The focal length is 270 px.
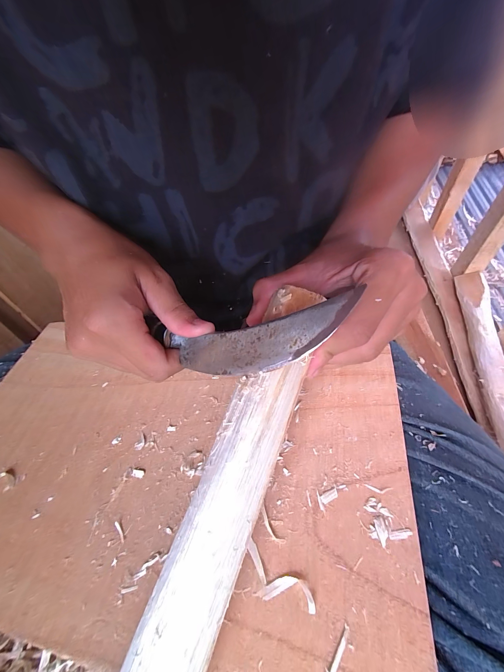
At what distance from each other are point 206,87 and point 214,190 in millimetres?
54

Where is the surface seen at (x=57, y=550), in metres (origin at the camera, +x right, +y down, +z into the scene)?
(-0.110, 0.121, 0.152)

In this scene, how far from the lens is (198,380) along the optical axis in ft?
0.690

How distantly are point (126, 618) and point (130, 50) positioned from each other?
0.284 meters

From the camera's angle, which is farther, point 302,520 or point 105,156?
point 105,156

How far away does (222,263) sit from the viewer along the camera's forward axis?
0.762ft

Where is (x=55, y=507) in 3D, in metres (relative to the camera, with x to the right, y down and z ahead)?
(-0.123, 0.107, 0.168)

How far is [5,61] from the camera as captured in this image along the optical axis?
0.488ft

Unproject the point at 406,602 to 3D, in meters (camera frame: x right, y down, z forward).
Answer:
(0.070, 0.121, 0.122)

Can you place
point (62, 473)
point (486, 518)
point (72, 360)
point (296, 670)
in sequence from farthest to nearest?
point (72, 360) → point (62, 473) → point (486, 518) → point (296, 670)

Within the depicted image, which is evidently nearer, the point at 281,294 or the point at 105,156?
the point at 281,294

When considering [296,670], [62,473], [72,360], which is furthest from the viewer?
[72,360]

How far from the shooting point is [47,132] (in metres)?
0.172

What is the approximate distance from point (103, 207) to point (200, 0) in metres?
0.134

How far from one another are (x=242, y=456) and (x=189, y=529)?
0.119ft

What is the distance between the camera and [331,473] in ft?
0.521

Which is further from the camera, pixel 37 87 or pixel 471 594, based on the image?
pixel 37 87

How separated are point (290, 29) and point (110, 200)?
15.4cm

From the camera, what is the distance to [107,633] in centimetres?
12.8

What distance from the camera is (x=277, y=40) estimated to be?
136 mm

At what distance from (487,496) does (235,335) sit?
0.172 meters

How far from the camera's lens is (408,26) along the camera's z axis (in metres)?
0.153

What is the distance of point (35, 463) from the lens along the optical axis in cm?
18.6
